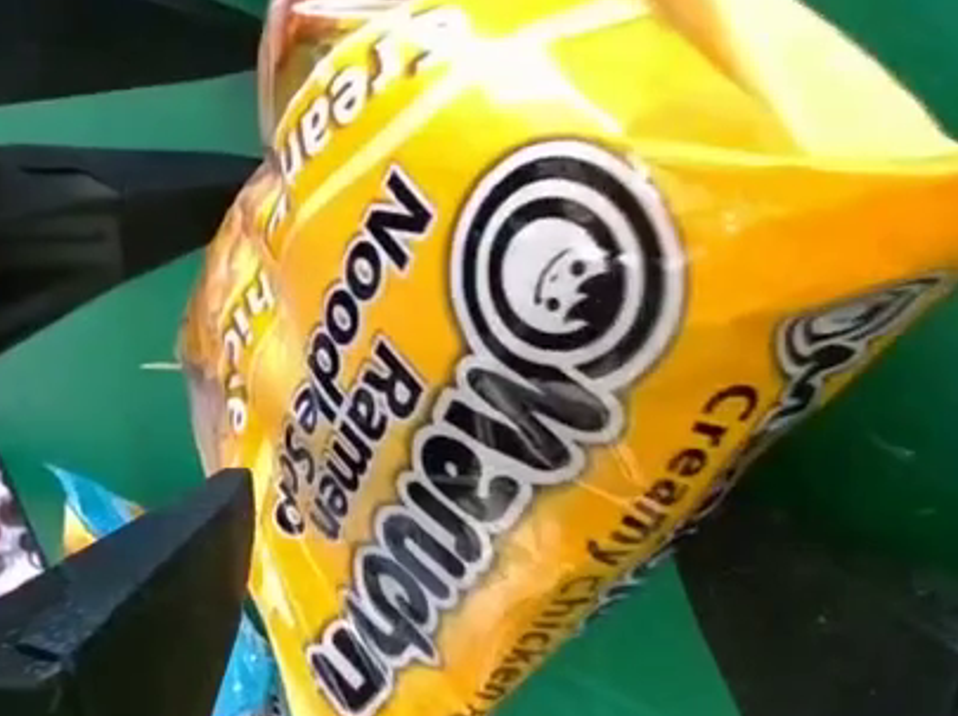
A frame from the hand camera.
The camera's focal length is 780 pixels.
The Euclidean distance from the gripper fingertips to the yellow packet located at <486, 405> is 3.3 cm.
